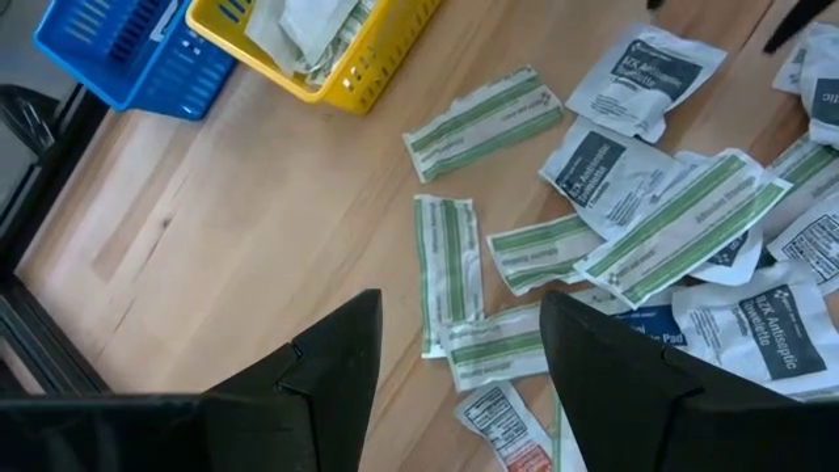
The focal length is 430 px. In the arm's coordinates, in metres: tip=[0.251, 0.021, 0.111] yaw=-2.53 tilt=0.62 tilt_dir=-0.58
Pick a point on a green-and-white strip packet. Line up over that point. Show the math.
Green-and-white strip packet: pixel (511, 109)
Where the gripper would land: (499, 324)
Gap right in the picture ≈ 0.012 m
Gap up in the picture ≈ 0.113 m
Picture right, in the arm's axes = (cos(yaw), sin(yaw)) = (cos(-2.53), sin(-2.53)) = (-0.819, -0.574)
Picture up, in the arm's axes = (-sin(yaw), cos(yaw)) = (0.574, -0.819)
Move = gap right * picture right + gap up * picture up = 0.012 * (-0.819, -0.574) + 0.113 * (0.574, -0.819) = (0.055, -0.099) m
New position = tip + move = (0.251, 0.021) + (0.055, -0.099) = (0.306, -0.078) m
Length of the move = sqrt(0.055^2 + (-0.099)^2) = 0.113 m
Lined up before moving (within 0.02 m)? 0.113 >= 0.02, so no
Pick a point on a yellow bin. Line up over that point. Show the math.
Yellow bin: pixel (371, 71)
Where the gripper would land: (499, 324)
Gap right in the picture ≈ -0.060 m
Gap up in the picture ≈ 0.134 m
Picture right, in the arm's axes = (cos(yaw), sin(yaw)) = (cos(-2.53), sin(-2.53)) = (-0.819, -0.574)
Picture up, in the arm's axes = (-sin(yaw), cos(yaw)) = (0.574, -0.819)
Move = gap right * picture right + gap up * picture up = -0.060 * (-0.819, -0.574) + 0.134 * (0.574, -0.819) = (0.126, -0.075) m
New position = tip + move = (0.251, 0.021) + (0.126, -0.075) = (0.377, -0.054) m
Length of the move = sqrt(0.126^2 + (-0.075)^2) = 0.147 m
Lined up before moving (within 0.02 m)? 0.147 >= 0.02, so no
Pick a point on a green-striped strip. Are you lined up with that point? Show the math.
Green-striped strip: pixel (717, 175)
Where the gripper would land: (499, 324)
Gap right in the picture ≈ 0.101 m
Gap up in the picture ≈ 0.064 m
Picture right, in the arm's axes = (cos(yaw), sin(yaw)) = (cos(-2.53), sin(-2.53)) = (-0.819, -0.574)
Picture up, in the arm's axes = (-sin(yaw), cos(yaw)) = (0.574, -0.819)
Move = gap right * picture right + gap up * picture up = 0.101 * (-0.819, -0.574) + 0.064 * (0.574, -0.819) = (-0.046, -0.110) m
New position = tip + move = (0.251, 0.021) + (-0.046, -0.110) = (0.205, -0.089) m
Length of the move = sqrt((-0.046)^2 + (-0.110)^2) = 0.119 m
Lined up (within 0.02 m)? 0.119 >= 0.02, so no
